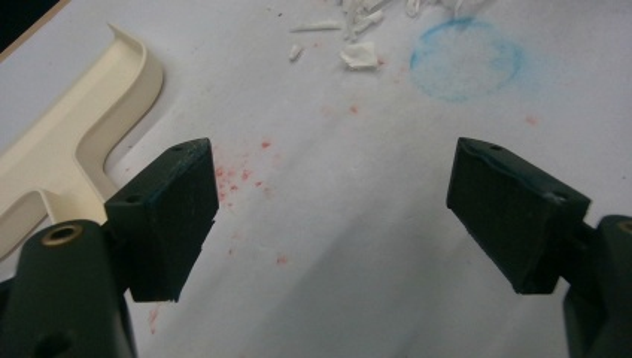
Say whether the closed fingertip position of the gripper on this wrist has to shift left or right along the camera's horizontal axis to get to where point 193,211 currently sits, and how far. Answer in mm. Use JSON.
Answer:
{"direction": "left", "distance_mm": 39}

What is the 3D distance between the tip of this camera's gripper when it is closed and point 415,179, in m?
0.04

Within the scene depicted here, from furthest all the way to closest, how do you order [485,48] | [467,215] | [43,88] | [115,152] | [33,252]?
1. [43,88]
2. [115,152]
3. [485,48]
4. [467,215]
5. [33,252]

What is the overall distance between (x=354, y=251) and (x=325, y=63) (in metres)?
0.10

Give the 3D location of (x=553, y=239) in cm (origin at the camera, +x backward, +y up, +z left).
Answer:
(-6.7, -1.2, -4.9)

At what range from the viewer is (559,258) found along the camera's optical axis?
0.225 feet

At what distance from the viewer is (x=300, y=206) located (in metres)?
0.14

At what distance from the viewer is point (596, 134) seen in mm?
113

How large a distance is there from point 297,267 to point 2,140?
0.27 m

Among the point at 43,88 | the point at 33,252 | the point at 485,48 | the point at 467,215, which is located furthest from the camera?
the point at 43,88

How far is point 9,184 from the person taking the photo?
21.7 centimetres

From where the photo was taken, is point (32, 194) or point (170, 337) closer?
point (170, 337)

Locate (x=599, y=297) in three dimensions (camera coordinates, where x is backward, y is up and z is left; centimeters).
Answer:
(-5.8, -2.1, -5.1)

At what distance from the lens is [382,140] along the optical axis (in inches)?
5.49

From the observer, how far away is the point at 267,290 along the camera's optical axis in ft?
0.42

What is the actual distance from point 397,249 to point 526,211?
54 mm

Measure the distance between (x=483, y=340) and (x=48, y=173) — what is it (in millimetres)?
256

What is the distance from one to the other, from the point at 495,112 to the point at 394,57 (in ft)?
0.18

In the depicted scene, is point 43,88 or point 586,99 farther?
point 43,88

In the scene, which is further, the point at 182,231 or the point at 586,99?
the point at 586,99

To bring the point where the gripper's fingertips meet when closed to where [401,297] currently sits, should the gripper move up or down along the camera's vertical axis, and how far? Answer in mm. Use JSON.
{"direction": "down", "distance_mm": 45}

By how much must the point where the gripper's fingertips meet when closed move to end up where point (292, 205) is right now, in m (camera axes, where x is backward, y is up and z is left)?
(-0.032, -0.016, 0.015)

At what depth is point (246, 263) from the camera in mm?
135

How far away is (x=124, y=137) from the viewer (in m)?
0.20

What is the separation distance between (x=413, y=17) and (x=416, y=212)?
0.11 m

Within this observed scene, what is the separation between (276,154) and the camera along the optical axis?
0.507 feet

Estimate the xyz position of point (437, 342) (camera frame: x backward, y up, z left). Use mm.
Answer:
(-101, -51, -38)
